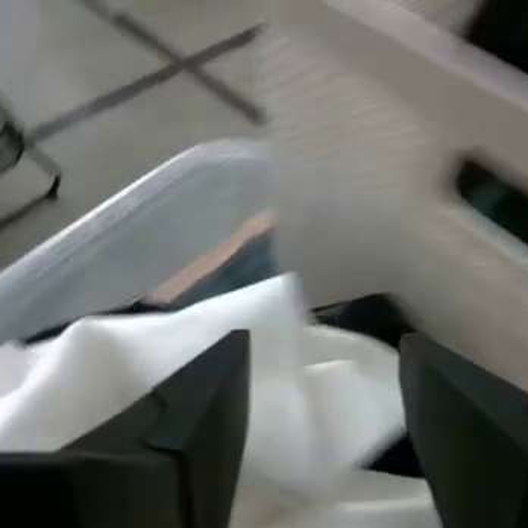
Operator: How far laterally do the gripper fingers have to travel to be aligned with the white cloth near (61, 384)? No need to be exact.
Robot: left: 7 cm
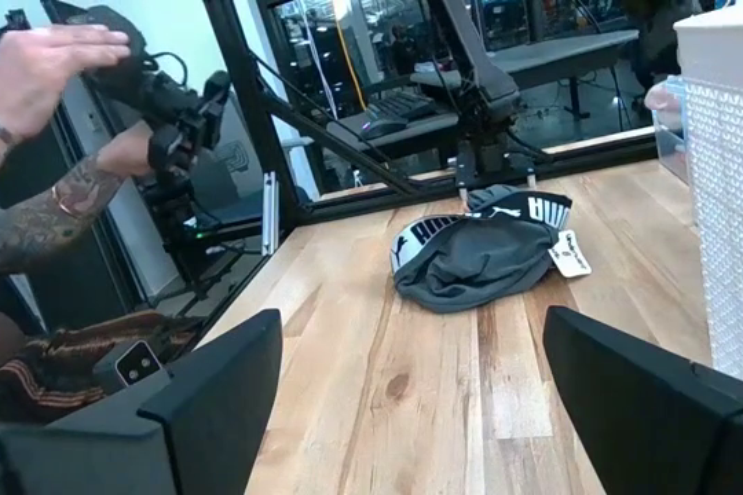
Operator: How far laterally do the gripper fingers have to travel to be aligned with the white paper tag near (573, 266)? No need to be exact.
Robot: right: 19 cm
